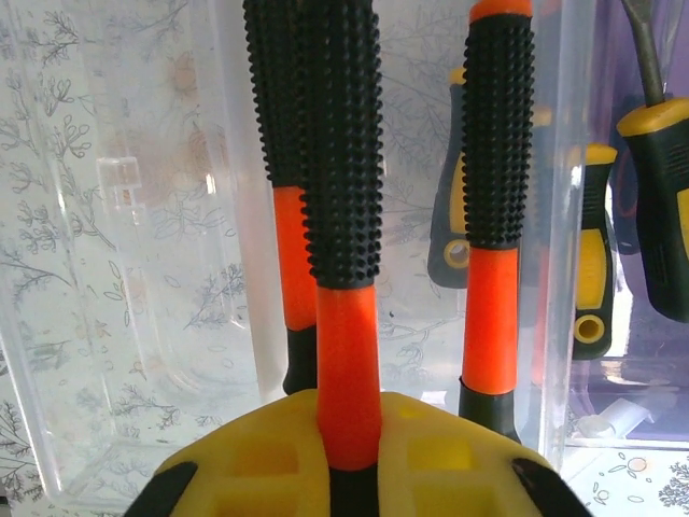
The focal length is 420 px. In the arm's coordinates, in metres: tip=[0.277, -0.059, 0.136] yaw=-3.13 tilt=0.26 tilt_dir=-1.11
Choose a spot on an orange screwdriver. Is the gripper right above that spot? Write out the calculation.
Orange screwdriver: pixel (498, 88)
Spot straight below the gripper: (356, 412)
Gap right in the image ~ 0.028 m
Gap up in the image ~ 0.068 m
Image right, in the arm's axes = (cos(yaw), sin(yaw)) = (cos(-3.13), sin(-3.13)) = (-1.000, -0.012)
Image up, in the arm's axes = (-sin(yaw), cos(yaw)) = (0.012, -1.000)
Move = gap right * image right + gap up * image up = 0.028 * (-1.000, -0.012) + 0.068 * (0.012, -1.000) = (-0.027, -0.068) m
New position = tip + move = (0.277, -0.059) + (-0.027, -0.068) = (0.250, -0.127) m
Length of the move = sqrt((-0.027)**2 + (-0.068)**2) = 0.073 m
Lined up (within 0.02 m)? 0.073 >= 0.02, so no
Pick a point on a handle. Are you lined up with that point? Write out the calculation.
Handle: pixel (596, 271)
Spot straight below the gripper: (356, 412)
Gap right in the image ~ 0.062 m
Gap up in the image ~ 0.025 m
Image right, in the arm's axes = (cos(yaw), sin(yaw)) = (cos(-3.13), sin(-3.13)) = (-1.000, -0.012)
Image up, in the arm's axes = (-sin(yaw), cos(yaw)) = (0.012, -1.000)
Move = gap right * image right + gap up * image up = 0.062 * (-1.000, -0.012) + 0.025 * (0.012, -1.000) = (-0.062, -0.026) m
New position = tip + move = (0.277, -0.059) + (-0.062, -0.026) = (0.215, -0.085) m
Length of the move = sqrt((-0.062)**2 + (-0.026)**2) = 0.067 m
Lined up (within 0.02 m)? 0.067 >= 0.02, so no
